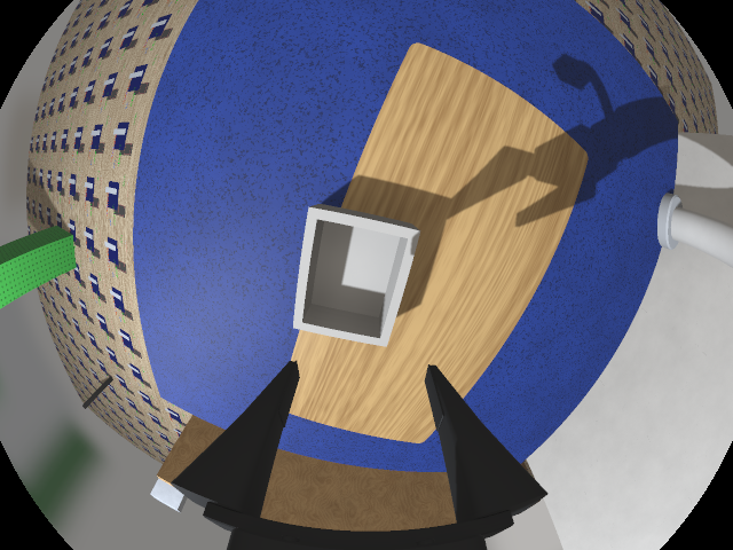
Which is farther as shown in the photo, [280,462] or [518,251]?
[280,462]

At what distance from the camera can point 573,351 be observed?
0.828ft

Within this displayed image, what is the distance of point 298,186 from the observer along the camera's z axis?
193 mm

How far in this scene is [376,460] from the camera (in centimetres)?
32.3

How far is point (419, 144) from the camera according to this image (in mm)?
179

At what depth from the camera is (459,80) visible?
15.7cm

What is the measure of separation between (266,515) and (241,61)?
2.257ft

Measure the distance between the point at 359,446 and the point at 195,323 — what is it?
279mm

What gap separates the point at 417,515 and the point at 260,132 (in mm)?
724

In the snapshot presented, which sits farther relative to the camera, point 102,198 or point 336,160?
point 102,198

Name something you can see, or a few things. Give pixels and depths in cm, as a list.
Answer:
- tray (353, 274): 21.3 cm

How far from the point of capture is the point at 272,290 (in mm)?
224

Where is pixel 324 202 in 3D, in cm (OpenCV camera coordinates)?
(-3.4, -6.0, 19.7)

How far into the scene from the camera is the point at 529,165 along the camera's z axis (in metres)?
0.18

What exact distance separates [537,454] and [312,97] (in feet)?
2.40

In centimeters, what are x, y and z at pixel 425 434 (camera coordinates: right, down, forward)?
(8.3, 22.4, 29.5)

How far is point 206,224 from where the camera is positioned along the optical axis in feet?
0.67

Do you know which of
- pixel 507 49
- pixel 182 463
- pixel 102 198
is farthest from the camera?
pixel 102 198
